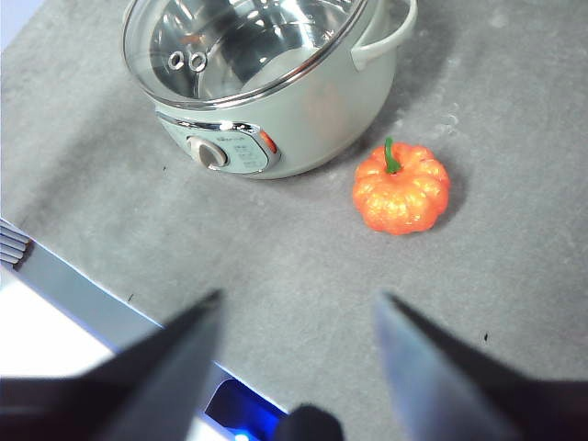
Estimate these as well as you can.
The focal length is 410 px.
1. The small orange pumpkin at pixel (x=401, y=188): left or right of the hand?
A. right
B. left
A
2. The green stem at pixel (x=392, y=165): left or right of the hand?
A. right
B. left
A
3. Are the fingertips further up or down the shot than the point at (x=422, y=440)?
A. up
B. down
A
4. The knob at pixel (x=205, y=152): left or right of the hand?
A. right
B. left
B
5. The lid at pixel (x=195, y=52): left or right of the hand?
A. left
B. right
A
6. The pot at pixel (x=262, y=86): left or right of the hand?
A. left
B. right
A
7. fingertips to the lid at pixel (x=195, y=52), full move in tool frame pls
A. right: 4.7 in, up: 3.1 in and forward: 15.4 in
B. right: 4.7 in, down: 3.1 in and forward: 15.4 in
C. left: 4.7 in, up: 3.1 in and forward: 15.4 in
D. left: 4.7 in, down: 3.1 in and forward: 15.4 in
C
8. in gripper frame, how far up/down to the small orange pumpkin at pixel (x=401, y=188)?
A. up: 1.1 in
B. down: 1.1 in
B
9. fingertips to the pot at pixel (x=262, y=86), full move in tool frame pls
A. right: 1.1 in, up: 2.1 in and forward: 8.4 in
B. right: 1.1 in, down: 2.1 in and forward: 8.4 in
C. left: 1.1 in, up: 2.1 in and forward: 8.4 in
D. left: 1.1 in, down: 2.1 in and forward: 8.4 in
C
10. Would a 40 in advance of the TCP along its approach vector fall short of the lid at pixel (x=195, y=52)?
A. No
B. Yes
A
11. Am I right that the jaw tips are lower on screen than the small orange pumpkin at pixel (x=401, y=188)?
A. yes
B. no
A
